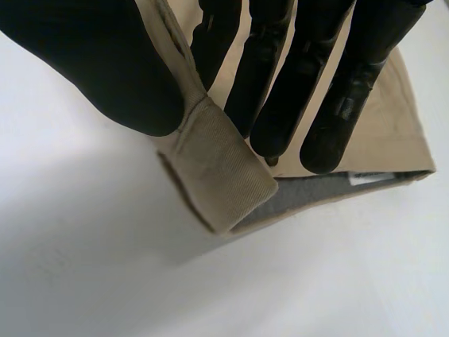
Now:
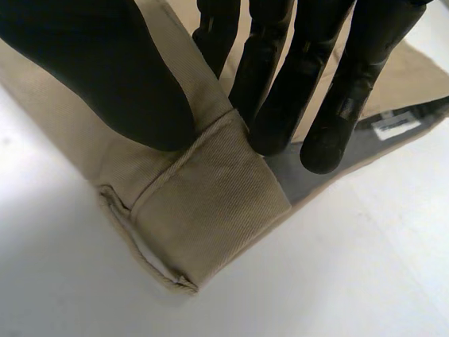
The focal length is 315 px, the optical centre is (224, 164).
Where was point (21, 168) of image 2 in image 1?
[113, 143]
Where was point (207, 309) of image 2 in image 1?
[213, 245]
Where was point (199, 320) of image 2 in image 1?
[208, 250]
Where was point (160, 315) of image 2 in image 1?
[185, 243]
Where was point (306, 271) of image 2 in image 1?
[280, 234]
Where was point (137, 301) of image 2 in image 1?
[173, 232]
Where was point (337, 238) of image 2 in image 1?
[307, 217]
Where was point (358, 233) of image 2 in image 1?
[323, 216]
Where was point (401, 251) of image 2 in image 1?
[354, 234]
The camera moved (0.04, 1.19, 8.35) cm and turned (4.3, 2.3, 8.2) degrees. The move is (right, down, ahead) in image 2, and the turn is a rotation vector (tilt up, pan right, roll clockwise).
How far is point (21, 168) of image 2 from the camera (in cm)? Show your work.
Same point in image 1: (113, 143)
Lens distortion: small
Without the rotation = (113, 143) rotated by (-4.3, -2.3, -8.2) degrees = (98, 184)
Shift in x = 98 − 21 = 77 px
Pixels from centre = 98 − 224 = -126 px
Depth = (focal length × move right − pixels from centre × move ahead) / shift = (315 × 0.04 − (-126) × 8.35) / 77 = (12.6 − (-1052.1)) / 77 = 1064.7 / 77 = 13.8 cm
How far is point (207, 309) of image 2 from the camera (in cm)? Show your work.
Same point in image 1: (213, 245)
Lens distortion: small
Without the rotation = (213, 245) rotated by (-4.3, -2.3, -8.2) degrees = (214, 272)
Shift in y = 272 − 309 = -37 px
Pixels from centre = 272 − 164 = 108 px
Depth = (focal length × move down − pixels from centre × move ahead) / shift = (315 × 1.19 − 108 × 8.35) / (-37) = (374.85 − 901.8) / (-37) = -526.95 / (-37) = 14.2 cm
